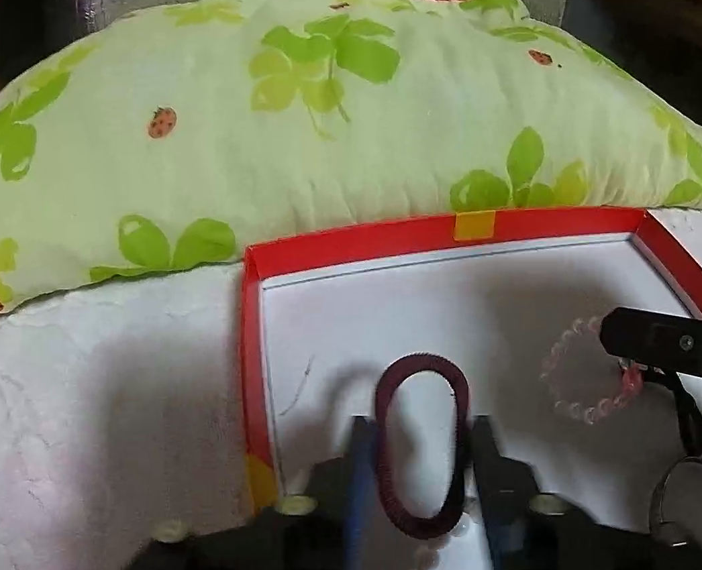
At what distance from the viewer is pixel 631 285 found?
0.704ft

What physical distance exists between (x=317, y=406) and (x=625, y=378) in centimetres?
14.8

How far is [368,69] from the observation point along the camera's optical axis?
234 millimetres

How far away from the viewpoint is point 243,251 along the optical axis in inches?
9.10

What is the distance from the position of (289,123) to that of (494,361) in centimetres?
16.7

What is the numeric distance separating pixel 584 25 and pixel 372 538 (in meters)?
0.983

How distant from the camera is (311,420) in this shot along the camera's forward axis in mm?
164

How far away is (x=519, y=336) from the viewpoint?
189 millimetres

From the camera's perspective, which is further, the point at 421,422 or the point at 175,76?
the point at 175,76

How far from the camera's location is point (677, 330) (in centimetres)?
10.2

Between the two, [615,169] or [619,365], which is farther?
[615,169]

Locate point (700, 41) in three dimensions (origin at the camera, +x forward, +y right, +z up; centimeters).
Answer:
(38.5, 51.7, 41.3)

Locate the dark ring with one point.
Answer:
(690, 493)

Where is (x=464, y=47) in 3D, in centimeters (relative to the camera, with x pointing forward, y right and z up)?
(24.5, 7.1, 16.7)

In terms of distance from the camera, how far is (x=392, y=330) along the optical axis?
19.5 cm

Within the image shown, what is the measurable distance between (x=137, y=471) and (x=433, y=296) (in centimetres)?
16.7

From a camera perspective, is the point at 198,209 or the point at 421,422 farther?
the point at 198,209

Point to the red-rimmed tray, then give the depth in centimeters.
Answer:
(351, 242), 21.7 centimeters

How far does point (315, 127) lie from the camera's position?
221mm
